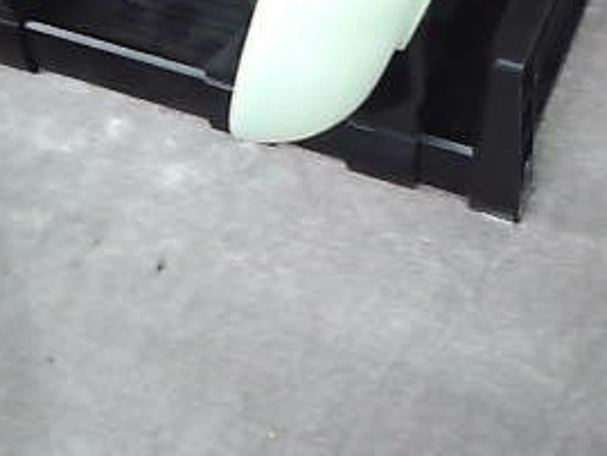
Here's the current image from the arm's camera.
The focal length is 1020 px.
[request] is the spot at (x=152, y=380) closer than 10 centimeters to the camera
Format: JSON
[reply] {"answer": false}
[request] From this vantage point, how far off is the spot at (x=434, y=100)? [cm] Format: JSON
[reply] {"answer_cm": 29.7}
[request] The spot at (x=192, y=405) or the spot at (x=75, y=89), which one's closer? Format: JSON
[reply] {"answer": "spot at (x=192, y=405)"}
